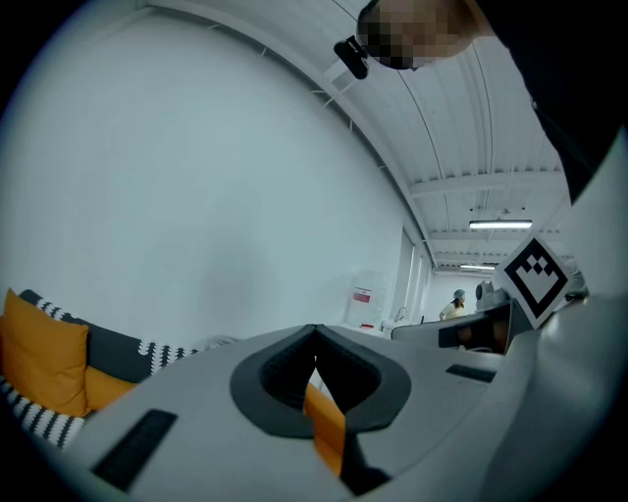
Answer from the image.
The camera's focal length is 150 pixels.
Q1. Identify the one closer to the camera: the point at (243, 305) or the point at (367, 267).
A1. the point at (243, 305)

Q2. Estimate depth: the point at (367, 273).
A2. 1139 millimetres

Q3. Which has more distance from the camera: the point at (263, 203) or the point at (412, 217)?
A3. the point at (412, 217)

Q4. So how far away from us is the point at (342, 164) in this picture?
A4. 1200 millimetres

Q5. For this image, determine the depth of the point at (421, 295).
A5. 3747 millimetres

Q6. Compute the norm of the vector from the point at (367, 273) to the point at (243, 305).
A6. 910 millimetres

